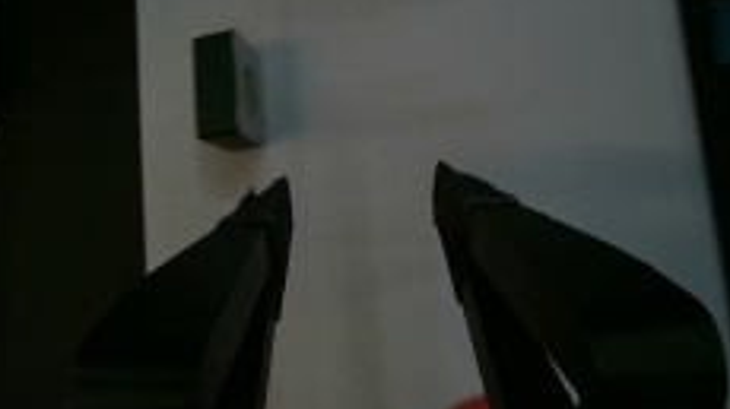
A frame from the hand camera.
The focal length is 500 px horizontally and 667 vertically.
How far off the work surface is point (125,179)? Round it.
0.00 m
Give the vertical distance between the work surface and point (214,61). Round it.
0.04 m
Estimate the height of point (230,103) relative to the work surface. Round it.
0.04 m
